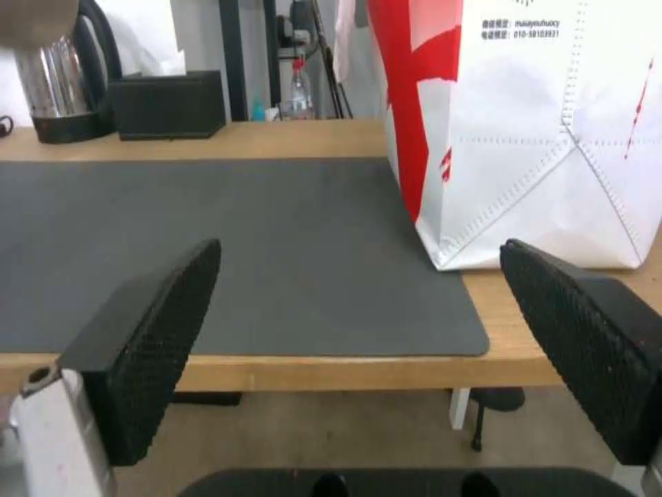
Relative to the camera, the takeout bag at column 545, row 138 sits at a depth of 0.265 m.
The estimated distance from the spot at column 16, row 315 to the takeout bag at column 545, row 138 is 0.445 m.
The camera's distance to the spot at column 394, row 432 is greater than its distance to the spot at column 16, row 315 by 0.936 m.
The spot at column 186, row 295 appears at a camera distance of 0.097 m.
